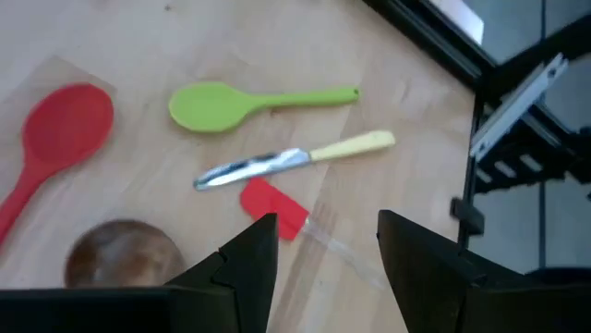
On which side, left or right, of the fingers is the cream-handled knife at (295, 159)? left
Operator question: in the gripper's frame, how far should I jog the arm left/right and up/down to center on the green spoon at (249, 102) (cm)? left 5.3, up 2.2
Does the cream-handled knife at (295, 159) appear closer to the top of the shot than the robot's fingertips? yes
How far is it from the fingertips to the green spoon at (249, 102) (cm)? 17.8
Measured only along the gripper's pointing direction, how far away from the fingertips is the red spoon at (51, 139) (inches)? 3.5
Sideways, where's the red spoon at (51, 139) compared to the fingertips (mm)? left 169
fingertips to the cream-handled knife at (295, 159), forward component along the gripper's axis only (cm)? 16.5
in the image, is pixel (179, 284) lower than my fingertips yes
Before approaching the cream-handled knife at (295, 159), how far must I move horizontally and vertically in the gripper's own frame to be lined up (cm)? left 1.3, down 3.0
